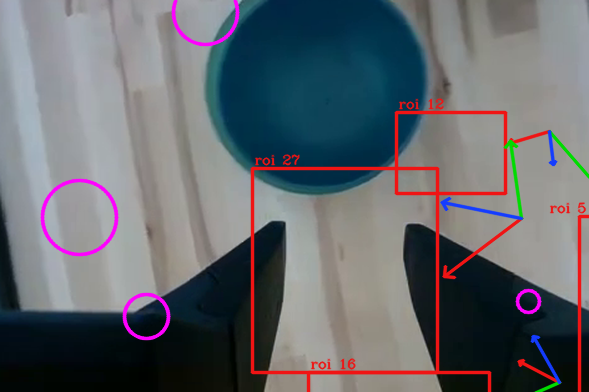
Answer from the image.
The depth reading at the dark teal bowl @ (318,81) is 0.35 metres.
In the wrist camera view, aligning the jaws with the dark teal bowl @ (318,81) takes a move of 0.00 metres to the left and 0.01 metres up.
